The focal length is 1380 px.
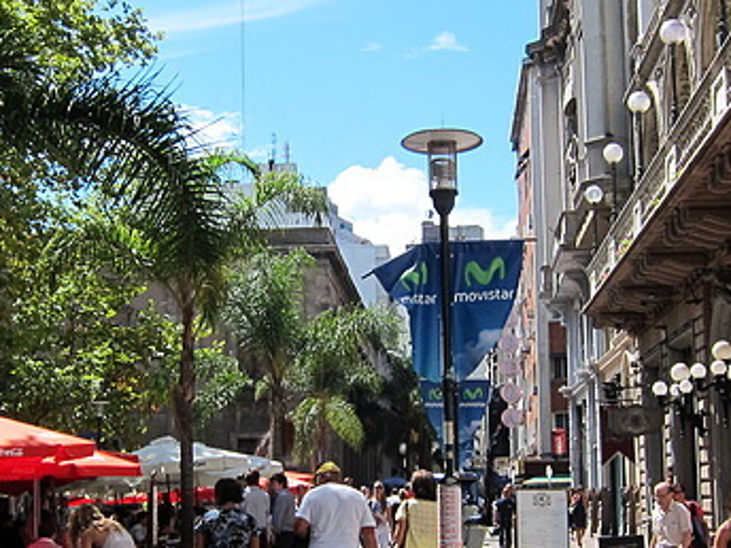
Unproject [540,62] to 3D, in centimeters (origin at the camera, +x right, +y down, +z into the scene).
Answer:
(653, -787, 5229)

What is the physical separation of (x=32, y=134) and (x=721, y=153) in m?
9.59

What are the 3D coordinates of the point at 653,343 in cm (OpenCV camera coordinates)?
(644, 156, 3116)

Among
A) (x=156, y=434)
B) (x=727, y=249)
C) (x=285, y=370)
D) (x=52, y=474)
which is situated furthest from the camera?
(x=156, y=434)

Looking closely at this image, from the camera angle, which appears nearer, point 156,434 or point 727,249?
point 727,249

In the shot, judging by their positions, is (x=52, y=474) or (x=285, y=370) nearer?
(x=52, y=474)

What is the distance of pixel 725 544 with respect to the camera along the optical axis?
32.2 ft

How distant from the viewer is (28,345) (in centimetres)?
3142

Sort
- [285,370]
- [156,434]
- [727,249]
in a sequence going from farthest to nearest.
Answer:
[156,434] → [285,370] → [727,249]

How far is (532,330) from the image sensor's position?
69107 millimetres

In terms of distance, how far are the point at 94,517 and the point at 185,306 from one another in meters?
14.9

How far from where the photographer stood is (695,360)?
26393 mm

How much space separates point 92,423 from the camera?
115 feet

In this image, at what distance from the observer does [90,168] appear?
11596 mm

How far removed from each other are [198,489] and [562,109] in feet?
75.0

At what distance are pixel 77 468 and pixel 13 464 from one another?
0.83 metres

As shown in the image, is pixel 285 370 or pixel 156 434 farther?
pixel 156 434

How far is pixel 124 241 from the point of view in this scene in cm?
2357

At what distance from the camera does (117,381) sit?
35.4 meters

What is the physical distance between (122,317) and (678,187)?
2616 cm

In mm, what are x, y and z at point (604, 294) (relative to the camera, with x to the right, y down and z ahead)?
(5056, 439, 29493)

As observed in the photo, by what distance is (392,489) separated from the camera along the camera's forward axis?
1438 inches

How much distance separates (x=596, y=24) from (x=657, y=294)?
434 inches
